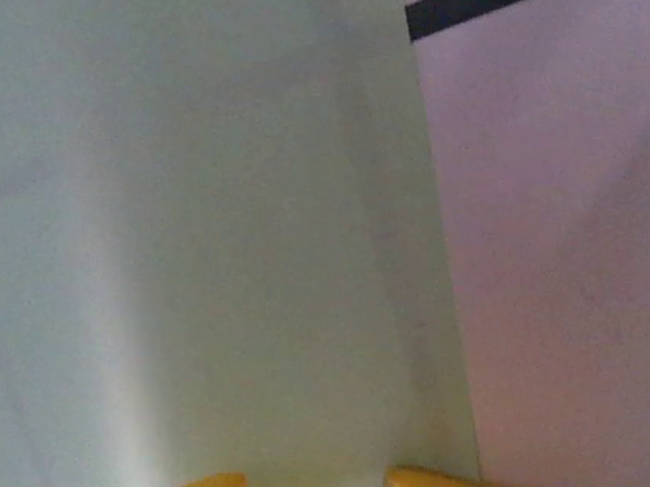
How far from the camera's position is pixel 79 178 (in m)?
0.106

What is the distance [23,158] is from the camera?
111 millimetres

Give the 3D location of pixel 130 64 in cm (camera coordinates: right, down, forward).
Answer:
(-3.0, -2.7, 9.3)

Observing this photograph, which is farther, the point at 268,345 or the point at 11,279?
the point at 11,279

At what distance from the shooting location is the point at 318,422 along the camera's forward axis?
95 mm

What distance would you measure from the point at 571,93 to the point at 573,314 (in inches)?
0.99

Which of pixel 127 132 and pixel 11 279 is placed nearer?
pixel 127 132

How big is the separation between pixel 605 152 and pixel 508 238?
0.014 m

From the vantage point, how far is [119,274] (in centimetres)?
10.7

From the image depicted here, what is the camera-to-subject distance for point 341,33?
3.01 inches

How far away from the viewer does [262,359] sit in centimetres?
9.7

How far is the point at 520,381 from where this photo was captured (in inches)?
3.04

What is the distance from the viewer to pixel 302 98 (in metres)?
0.081

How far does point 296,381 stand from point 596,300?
45 millimetres

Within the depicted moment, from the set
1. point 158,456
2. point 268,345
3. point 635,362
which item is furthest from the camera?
point 158,456

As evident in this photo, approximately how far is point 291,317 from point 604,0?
2.21 inches

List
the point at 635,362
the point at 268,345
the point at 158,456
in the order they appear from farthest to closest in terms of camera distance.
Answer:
the point at 158,456, the point at 268,345, the point at 635,362

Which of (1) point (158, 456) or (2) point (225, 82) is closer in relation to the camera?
(2) point (225, 82)

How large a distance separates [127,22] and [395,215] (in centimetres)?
5.0

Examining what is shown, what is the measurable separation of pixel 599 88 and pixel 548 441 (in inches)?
1.70

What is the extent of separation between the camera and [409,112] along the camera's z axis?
75mm

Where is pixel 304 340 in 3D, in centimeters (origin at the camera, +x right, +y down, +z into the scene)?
(-0.3, 1.5, 9.2)

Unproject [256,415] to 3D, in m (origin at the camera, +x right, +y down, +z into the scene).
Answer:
(-0.012, 0.029, 0.101)
